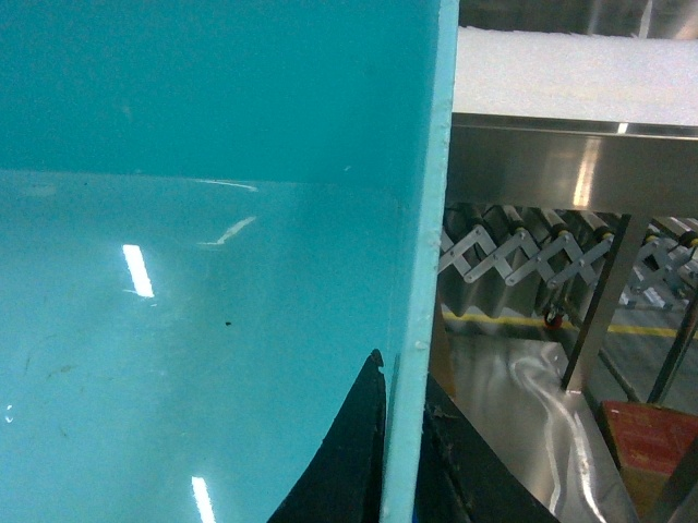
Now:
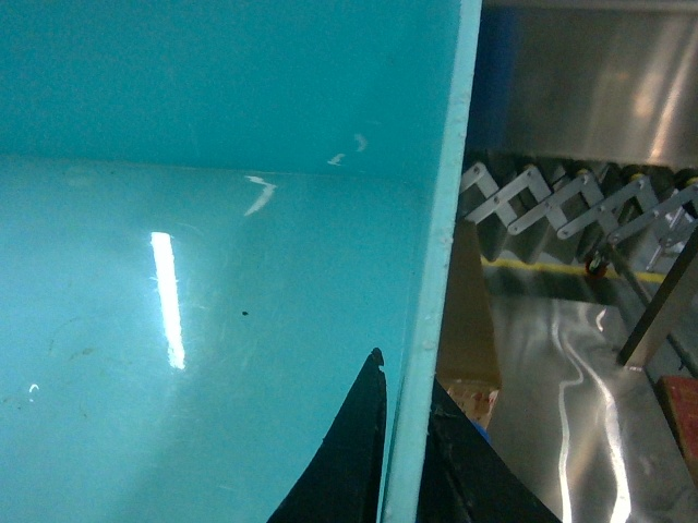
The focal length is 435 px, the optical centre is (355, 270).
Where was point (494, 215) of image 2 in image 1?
[452, 266]
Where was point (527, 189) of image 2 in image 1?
[477, 244]
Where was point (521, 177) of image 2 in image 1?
[471, 234]
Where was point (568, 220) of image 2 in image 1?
[513, 270]
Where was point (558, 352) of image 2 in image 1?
[515, 386]
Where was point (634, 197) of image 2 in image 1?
[563, 249]
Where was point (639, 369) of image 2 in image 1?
[578, 392]
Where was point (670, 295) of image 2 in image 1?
[592, 325]
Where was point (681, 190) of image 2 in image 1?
[599, 242]
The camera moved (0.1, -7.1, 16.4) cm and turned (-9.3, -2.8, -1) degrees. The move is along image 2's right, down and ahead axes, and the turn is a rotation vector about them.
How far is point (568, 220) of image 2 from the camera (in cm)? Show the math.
In image 1: (513, 270)
Lens distortion: small
Without the rotation = (513, 270) rotated by (9.3, 2.8, 1) degrees = (540, 201)
Shift in x = 540 − 568 = -28 px
Pixels from centre = 540 − 355 = 185 px
Depth = (focal length × move right − pixels from centre × move ahead) ÷ shift = (435 × 0.1 − 185 × 16.4) ÷ (-28) = (43.5 − 3034) ÷ (-28) = -2990.5 ÷ (-28) = 106.8 cm
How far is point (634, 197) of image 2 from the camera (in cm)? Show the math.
In image 1: (563, 249)
Lens distortion: small
Without the rotation = (563, 249) rotated by (9.3, 2.8, 1) degrees = (596, 180)
Shift in x = 596 − 634 = -38 px
Pixels from centre = 596 − 355 = 241 px
Depth = (focal length × move right − pixels from centre × move ahead) ÷ shift = (435 × 0.1 − 241 × 16.4) ÷ (-38) = (43.5 − 3952.4) ÷ (-38) = -3908.9 ÷ (-38) = 102.9 cm
